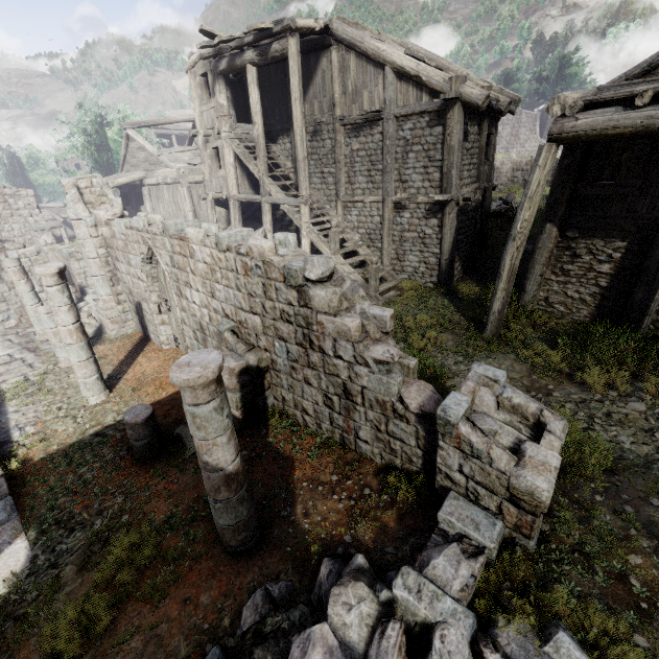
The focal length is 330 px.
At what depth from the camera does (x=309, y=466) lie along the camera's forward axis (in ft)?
21.1

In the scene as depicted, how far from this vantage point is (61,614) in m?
4.41

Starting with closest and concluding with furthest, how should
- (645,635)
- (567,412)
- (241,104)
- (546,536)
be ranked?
1. (645,635)
2. (546,536)
3. (567,412)
4. (241,104)

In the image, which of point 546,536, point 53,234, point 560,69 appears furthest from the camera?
point 560,69

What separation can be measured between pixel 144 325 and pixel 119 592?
959cm

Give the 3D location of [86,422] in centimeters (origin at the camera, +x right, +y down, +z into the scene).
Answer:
(-628, 240, 862)

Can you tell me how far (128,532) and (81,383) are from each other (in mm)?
5035

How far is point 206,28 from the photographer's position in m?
12.1

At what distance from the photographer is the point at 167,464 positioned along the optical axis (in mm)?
6932

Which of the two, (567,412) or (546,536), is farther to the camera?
(567,412)

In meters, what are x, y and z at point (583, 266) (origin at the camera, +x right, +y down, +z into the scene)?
(7.08, -1.74, 9.33)

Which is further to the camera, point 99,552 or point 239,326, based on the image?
point 239,326

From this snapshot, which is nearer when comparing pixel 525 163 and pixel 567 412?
pixel 567 412

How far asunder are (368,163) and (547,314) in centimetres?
860

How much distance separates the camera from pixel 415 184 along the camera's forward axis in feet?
40.5

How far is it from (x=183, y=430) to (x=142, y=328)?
6874 millimetres

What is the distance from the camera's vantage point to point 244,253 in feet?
21.5

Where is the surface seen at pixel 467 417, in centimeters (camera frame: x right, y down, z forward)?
(183, 117, 444)

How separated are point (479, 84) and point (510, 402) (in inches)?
581

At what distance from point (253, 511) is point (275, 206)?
50.9 feet

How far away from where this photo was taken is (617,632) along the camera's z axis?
3382mm

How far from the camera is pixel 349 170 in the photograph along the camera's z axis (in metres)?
14.0

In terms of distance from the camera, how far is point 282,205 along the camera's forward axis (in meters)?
14.0
